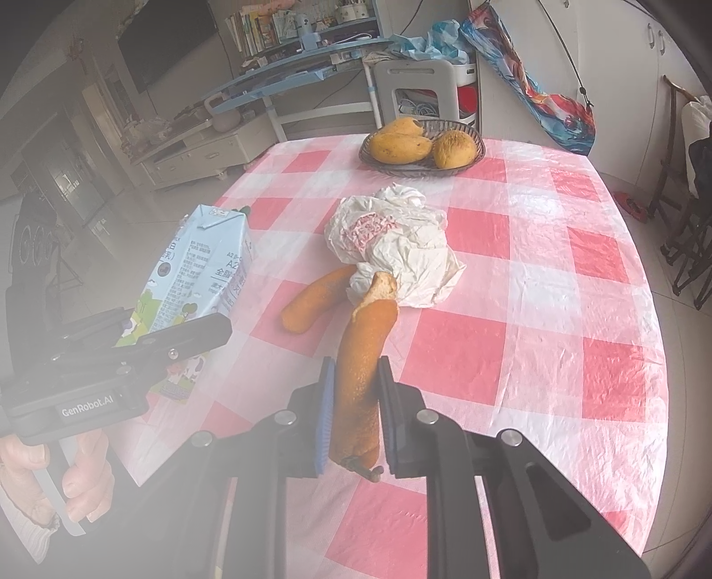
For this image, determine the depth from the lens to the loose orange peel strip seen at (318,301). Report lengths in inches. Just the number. 6.9
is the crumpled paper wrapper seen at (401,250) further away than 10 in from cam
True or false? false
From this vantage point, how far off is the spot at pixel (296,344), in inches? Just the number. 6.9
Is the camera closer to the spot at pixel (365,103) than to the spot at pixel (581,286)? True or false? false
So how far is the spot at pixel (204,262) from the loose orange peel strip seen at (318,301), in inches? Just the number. 3.1
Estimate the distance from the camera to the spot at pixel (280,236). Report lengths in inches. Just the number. 9.8
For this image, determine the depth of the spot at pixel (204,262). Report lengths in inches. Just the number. 5.9
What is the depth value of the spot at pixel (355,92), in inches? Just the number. 41.9
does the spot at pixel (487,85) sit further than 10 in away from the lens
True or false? true
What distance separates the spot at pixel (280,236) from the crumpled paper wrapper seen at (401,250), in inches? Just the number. 5.5
